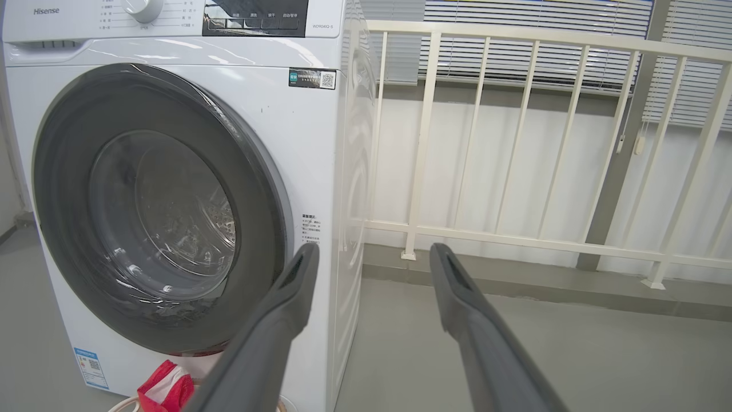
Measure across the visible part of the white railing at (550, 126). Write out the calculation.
Real size: about 87.7 cm
Endpoints: (542, 248), (558, 30)
Size in pixels = sqrt((558 - 542)^2 + (248 - 30)^2) = 219 px
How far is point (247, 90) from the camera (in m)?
0.40
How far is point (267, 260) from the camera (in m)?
0.43
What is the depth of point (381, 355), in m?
0.85
